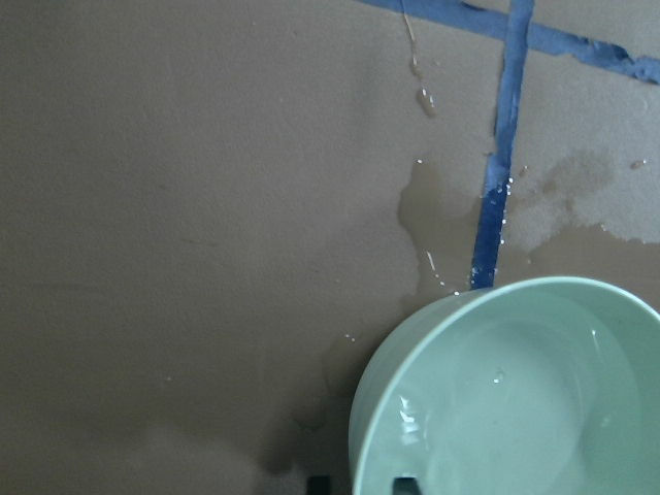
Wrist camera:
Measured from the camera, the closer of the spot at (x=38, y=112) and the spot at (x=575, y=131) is the spot at (x=38, y=112).
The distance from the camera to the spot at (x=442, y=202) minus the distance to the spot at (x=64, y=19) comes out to 0.034 m.
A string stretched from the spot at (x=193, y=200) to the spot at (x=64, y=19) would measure 0.064 m.
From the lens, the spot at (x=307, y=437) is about 0.167 m away.
